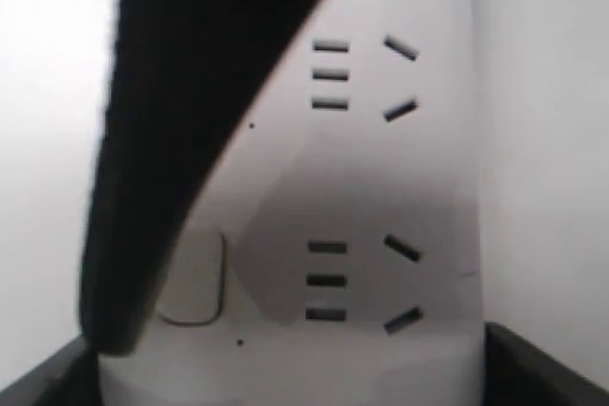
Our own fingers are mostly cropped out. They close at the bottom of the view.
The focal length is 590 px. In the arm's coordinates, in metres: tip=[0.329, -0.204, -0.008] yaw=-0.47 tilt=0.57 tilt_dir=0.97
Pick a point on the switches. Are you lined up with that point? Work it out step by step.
Switches: at (192, 280)
Where the gripper would land: (292, 392)
Error right in the picture ≈ -0.020 m
Error up in the picture ≈ 0.020 m
Picture right, in the arm's axes = (cos(yaw), sin(yaw)) = (cos(-0.47), sin(-0.47)) = (0.892, -0.453)
Picture up, in the arm's axes = (-sin(yaw), cos(yaw)) = (0.453, 0.892)
Move = error right × picture right + error up × picture up = -0.020 × (0.892, -0.453) + 0.020 × (0.453, 0.892) = (-0.009, 0.027) m
Goal = tip + move = (0.329, -0.204) + (-0.009, 0.027) = (0.320, -0.177) m
Distance to move = √((-0.009)² + 0.027²) = 0.028 m
Lined up (within 0.02 m)? 0.028 ≥ 0.02, so no
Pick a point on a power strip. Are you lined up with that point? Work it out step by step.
Power strip: at (382, 215)
Where the gripper would land: (292, 392)
Error right in the picture ≈ 0.015 m
Error up in the picture ≈ 0.033 m
Picture right, in the arm's axes = (cos(yaw), sin(yaw)) = (cos(-0.47), sin(-0.47)) = (0.892, -0.453)
Picture up, in the arm's axes = (-sin(yaw), cos(yaw)) = (0.453, 0.892)
Move = error right × picture right + error up × picture up = 0.015 × (0.892, -0.453) + 0.033 × (0.453, 0.892) = (0.028, 0.023) m
Goal = tip + move = (0.329, -0.204) + (0.028, 0.023) = (0.357, -0.181) m
Distance to move = √(0.028² + 0.023²) = 0.036 m
Lined up (within 0.02 m)? 0.036 ≥ 0.02, so no
